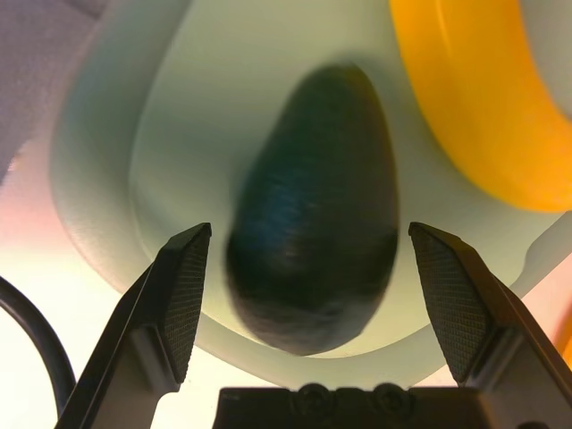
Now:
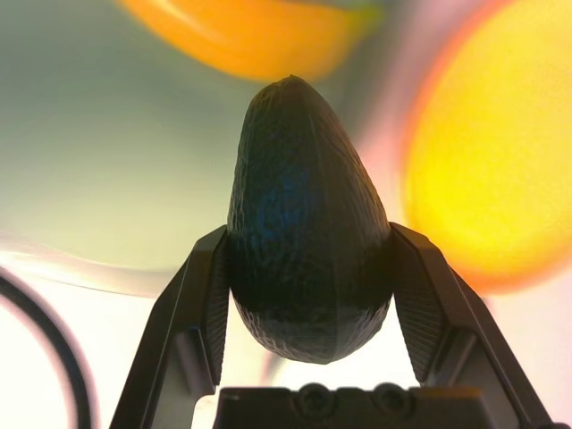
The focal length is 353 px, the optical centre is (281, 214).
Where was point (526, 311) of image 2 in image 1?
out of view
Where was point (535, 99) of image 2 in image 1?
out of view
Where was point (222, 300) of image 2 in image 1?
on the gripper
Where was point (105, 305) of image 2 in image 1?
hidden
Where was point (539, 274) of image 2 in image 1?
out of view
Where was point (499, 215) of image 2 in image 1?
out of view
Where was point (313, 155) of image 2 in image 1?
moved
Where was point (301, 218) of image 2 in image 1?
moved
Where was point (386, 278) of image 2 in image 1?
on the gripper
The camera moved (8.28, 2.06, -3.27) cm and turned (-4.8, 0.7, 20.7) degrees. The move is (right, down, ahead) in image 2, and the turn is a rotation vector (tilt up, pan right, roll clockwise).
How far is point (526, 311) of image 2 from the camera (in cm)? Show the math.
Match in image 1: out of view, so can't triangulate
Depth by eye: about 28.9 cm
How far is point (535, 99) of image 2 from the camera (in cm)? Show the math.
Match in image 1: out of view, so can't triangulate
Depth by eye: about 21.7 cm
